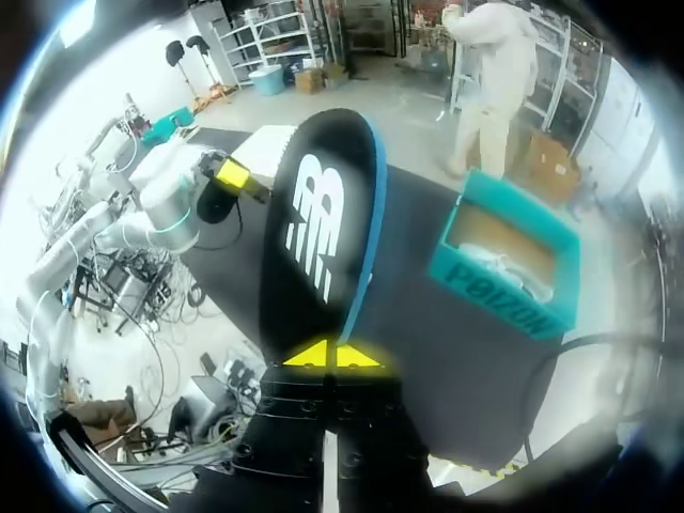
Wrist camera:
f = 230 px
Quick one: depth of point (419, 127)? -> Roughly 201.3 cm.
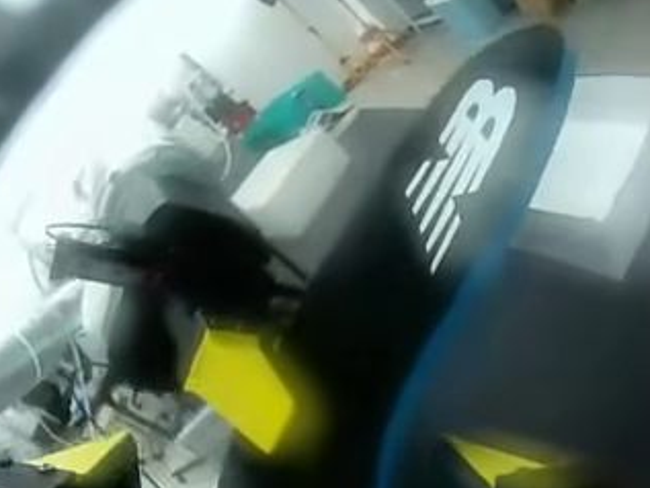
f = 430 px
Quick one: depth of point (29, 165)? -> Roughly 349.3 cm.
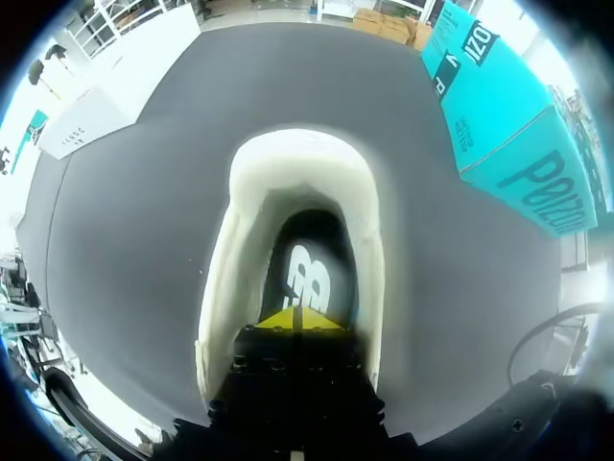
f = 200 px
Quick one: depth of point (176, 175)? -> Roughly 17.2 cm.
